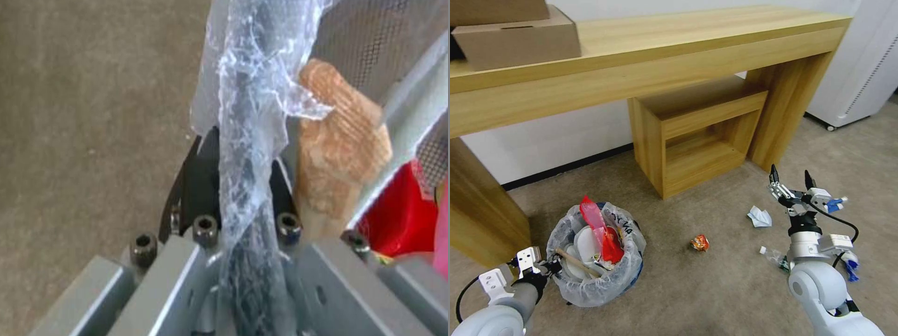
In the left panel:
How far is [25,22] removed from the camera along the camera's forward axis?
40.2cm

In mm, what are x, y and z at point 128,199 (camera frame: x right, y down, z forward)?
(-120, 30, 381)

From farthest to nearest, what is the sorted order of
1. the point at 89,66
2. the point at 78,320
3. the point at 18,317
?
1. the point at 89,66
2. the point at 18,317
3. the point at 78,320

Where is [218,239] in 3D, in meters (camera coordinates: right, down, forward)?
(-0.002, 0.017, 0.102)

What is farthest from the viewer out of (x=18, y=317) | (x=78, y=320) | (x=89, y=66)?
(x=89, y=66)

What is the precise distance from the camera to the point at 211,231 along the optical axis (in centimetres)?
10.0

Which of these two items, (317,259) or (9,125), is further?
(9,125)

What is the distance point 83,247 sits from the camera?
0.345m

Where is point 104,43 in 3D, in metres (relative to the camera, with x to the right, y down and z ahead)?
(-0.176, -0.137, 0.434)

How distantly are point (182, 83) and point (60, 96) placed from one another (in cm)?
17.1

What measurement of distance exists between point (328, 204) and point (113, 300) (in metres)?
0.108

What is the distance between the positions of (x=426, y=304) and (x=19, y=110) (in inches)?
16.85

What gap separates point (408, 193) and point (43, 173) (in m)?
0.371

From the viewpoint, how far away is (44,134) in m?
0.367

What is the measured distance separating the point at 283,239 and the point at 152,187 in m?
0.313

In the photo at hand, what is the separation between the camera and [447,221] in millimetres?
210

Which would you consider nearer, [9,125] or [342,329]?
[342,329]

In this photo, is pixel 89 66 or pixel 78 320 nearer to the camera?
pixel 78 320

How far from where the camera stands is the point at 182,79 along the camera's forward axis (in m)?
0.460

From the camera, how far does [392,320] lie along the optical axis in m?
0.070

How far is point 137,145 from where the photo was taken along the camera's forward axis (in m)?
0.406

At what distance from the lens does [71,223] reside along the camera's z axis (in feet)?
1.143

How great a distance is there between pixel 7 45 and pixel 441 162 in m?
0.482
